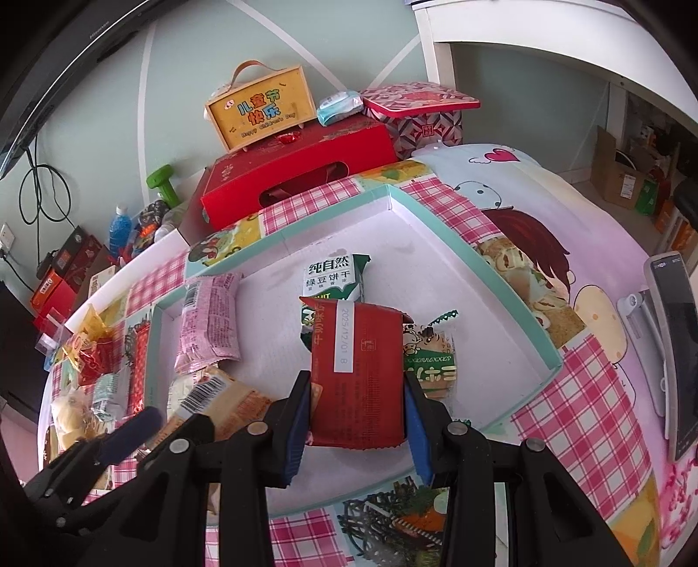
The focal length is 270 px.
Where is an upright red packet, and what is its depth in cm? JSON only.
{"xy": [358, 375], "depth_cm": 11.1}
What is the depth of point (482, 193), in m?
0.253
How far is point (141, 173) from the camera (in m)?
0.458
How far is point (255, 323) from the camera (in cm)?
22.8
